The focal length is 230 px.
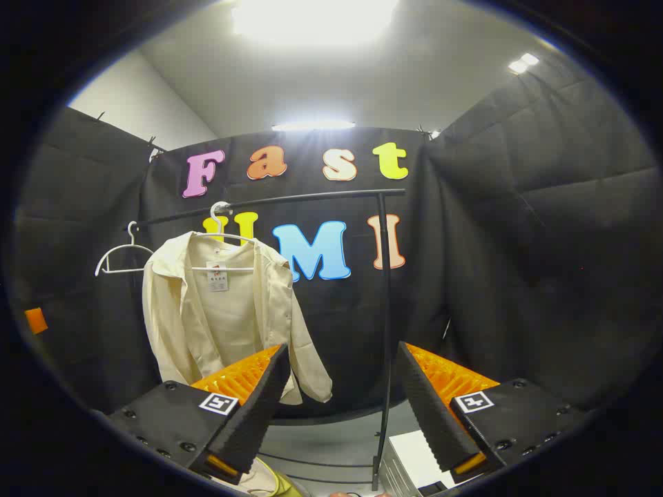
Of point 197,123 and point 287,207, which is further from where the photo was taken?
point 197,123

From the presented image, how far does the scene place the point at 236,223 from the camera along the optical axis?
1.147 meters

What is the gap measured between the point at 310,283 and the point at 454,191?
3.192 feet

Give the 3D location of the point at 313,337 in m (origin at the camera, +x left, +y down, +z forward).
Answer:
(0.102, 0.557, 1.125)

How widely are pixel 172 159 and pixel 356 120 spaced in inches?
78.45

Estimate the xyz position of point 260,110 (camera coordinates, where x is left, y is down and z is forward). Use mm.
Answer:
(831, -1767, 1948)

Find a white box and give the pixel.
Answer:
(410, 456)

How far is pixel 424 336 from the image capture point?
1123 millimetres

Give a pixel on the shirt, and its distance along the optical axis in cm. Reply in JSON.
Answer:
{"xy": [224, 310], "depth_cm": 55.8}

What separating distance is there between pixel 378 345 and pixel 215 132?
3.258m

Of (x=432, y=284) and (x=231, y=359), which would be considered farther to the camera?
(x=432, y=284)

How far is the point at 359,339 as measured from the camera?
116.5 centimetres

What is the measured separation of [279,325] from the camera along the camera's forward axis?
610 millimetres

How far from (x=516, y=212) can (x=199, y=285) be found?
1.122 meters

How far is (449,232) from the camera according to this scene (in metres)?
1.090

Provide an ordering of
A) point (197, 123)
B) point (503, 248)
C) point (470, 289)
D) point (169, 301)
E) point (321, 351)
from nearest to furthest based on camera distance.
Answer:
point (169, 301), point (503, 248), point (470, 289), point (321, 351), point (197, 123)

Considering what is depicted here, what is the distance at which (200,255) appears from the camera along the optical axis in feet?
1.697

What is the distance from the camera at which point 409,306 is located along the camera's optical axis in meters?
1.169

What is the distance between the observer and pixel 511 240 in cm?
67.4
